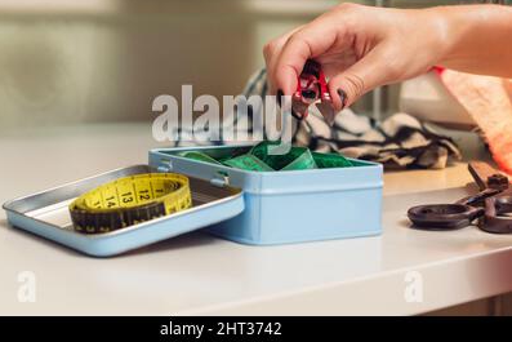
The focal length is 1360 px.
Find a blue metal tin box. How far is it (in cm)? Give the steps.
Location: (289, 198)
Opposite edges: (150, 164), (379, 213)
Span in pixels = √((379 − 150)² + (213 − 164)²) = 234 px
True span ≈ 14.3 cm
Depth = focal length × true span ÷ span in pixels = 1360 × 14.3 ÷ 234 = 83.1 cm
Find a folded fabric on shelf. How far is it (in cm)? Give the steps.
Location: (344, 136)
Opposite edges: (177, 130), (458, 149)
Span in pixels = √((458 − 177)² + (149 − 130)²) = 282 px
True span ≈ 24.2 cm
Depth = focal length × true span ÷ span in pixels = 1360 × 24.2 ÷ 282 = 116.7 cm
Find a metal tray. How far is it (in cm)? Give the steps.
Location: (127, 238)
Opposite edges: (8, 220), (243, 209)
Span in pixels = √((243 − 8)² + (220 − 209)²) = 235 px
True span ≈ 13.9 cm
Depth = focal length × true span ÷ span in pixels = 1360 × 13.9 ÷ 235 = 80.4 cm
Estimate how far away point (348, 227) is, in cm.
84.1
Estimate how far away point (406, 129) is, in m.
1.189
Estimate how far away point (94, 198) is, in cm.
83.2
